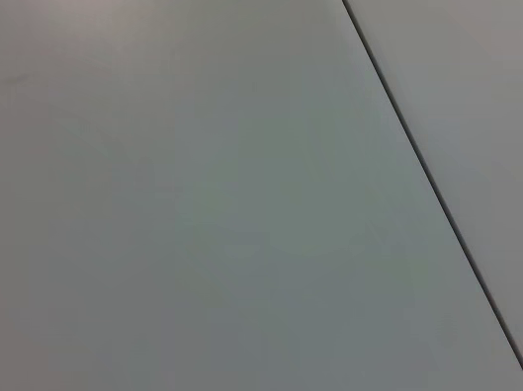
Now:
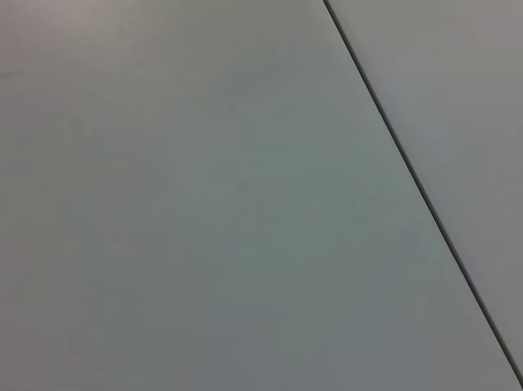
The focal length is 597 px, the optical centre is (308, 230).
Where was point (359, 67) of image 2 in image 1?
[374, 63]
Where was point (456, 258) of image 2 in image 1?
[469, 260]
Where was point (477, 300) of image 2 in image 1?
[490, 304]
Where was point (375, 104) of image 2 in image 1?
[390, 101]
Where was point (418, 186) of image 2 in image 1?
[432, 186]
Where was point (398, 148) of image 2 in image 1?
[413, 147]
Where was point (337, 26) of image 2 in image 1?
[353, 21]
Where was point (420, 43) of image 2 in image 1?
[438, 40]
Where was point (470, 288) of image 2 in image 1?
[483, 292]
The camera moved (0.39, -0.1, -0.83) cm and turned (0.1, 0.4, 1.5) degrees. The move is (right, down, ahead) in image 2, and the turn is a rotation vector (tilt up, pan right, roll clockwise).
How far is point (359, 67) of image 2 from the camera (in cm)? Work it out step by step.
Same point in image 1: (374, 63)
Lens distortion: small
Without the rotation = (374, 63) rotated by (-0.1, -0.4, -1.5) degrees = (365, 63)
Shift in x = 365 − 359 = 6 px, too small to triangulate
Estimated depth ≈ 44.2 cm
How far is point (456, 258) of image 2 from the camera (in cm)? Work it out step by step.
Same point in image 1: (469, 260)
Lens distortion: small
Without the rotation = (469, 260) rotated by (-0.1, -0.4, -1.5) degrees = (465, 257)
Shift in x = 465 − 456 = 9 px, too small to triangulate
Estimated depth ≈ 38.9 cm
